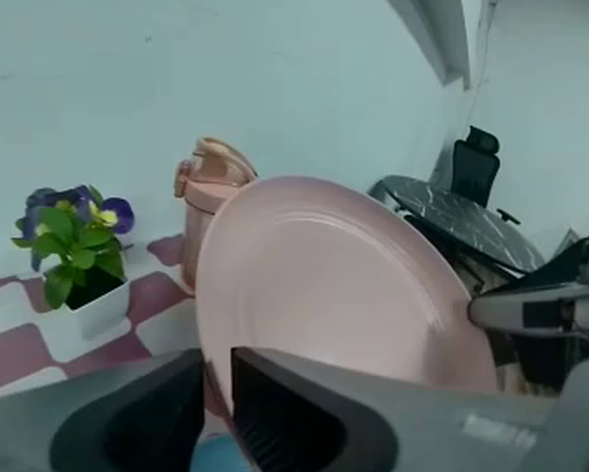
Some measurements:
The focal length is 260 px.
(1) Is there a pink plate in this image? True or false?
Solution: true
